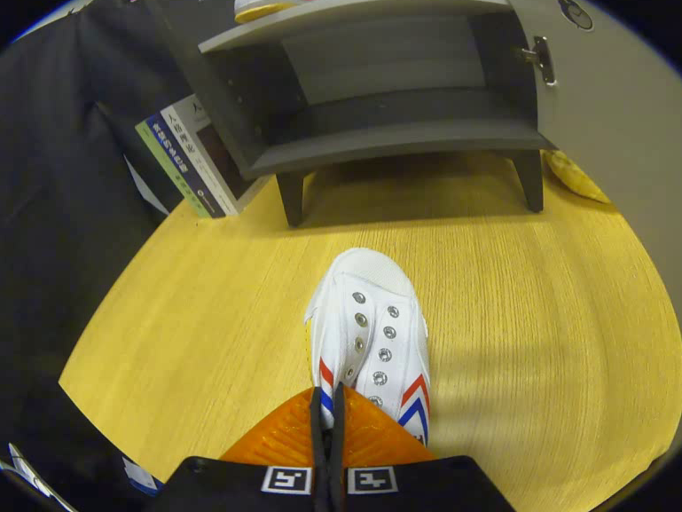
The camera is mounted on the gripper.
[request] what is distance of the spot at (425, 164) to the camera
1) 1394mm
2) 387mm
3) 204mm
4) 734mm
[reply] 2
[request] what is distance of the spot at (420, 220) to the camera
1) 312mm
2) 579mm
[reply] 1
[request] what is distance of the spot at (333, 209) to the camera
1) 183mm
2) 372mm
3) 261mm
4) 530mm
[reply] 2
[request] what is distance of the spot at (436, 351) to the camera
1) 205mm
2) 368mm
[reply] 1
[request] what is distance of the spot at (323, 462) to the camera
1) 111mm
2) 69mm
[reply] 2
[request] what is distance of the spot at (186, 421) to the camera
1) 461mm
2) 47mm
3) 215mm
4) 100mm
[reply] 3
